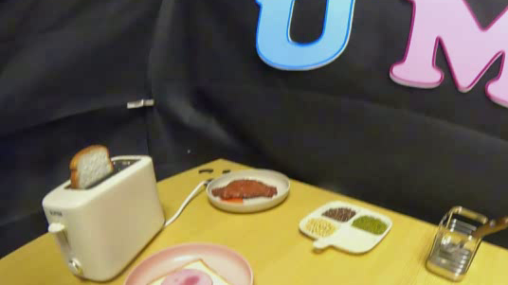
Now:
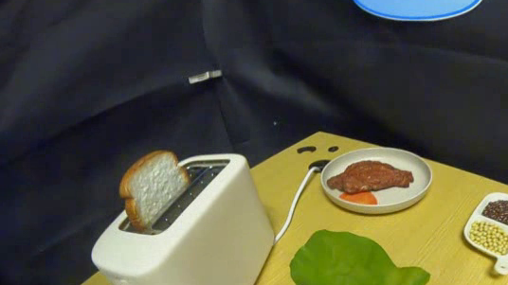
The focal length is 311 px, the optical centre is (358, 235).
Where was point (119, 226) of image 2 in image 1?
[64, 187]
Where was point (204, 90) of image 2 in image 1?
[137, 116]
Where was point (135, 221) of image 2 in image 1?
[75, 184]
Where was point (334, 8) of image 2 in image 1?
[244, 54]
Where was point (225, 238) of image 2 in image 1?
[128, 206]
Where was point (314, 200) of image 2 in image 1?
[199, 202]
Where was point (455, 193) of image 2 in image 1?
[306, 202]
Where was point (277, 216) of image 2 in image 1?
[170, 211]
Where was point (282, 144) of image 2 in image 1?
[189, 166]
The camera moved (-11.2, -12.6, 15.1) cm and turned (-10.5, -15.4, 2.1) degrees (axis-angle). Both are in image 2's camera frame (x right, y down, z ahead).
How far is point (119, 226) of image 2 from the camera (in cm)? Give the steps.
Same point in image 1: (64, 187)
Lens distortion: too large to triangulate
Estimated depth ~ 27.0 cm
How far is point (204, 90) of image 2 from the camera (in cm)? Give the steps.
Same point in image 1: (137, 116)
Lens distortion: too large to triangulate
Estimated depth ~ 75.9 cm
